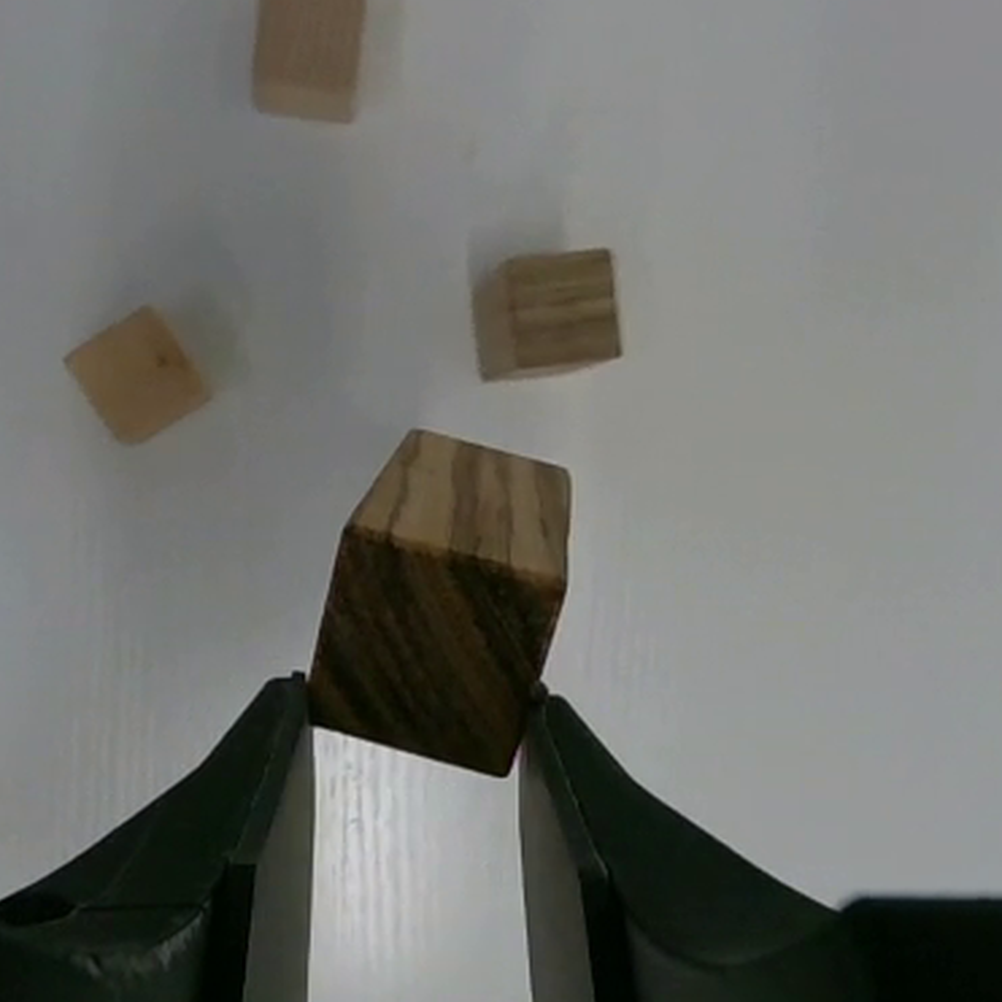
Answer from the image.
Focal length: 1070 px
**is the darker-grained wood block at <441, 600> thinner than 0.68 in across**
No

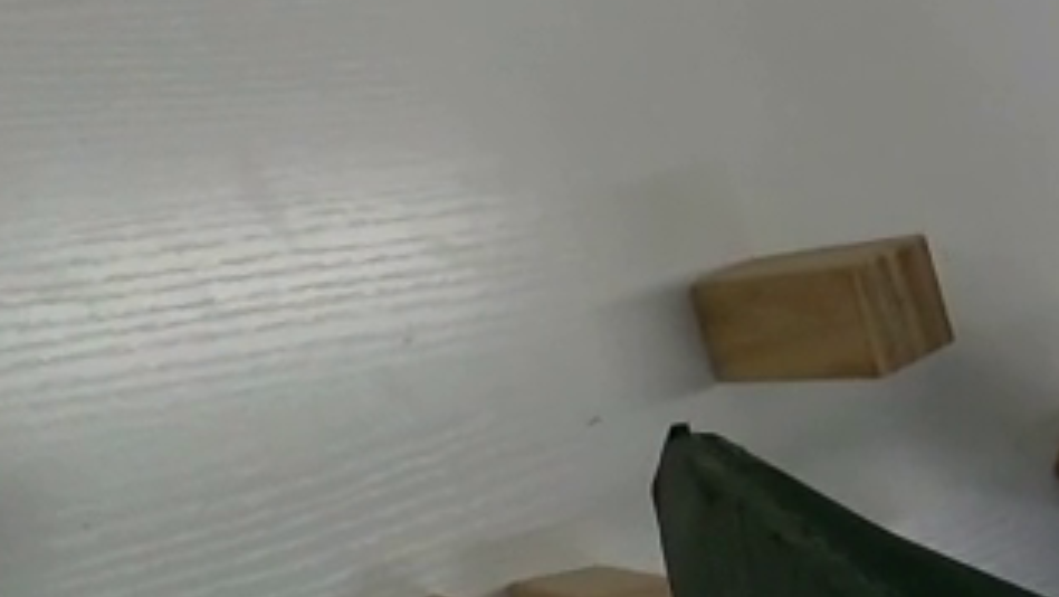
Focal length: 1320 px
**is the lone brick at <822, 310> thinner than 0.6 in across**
No

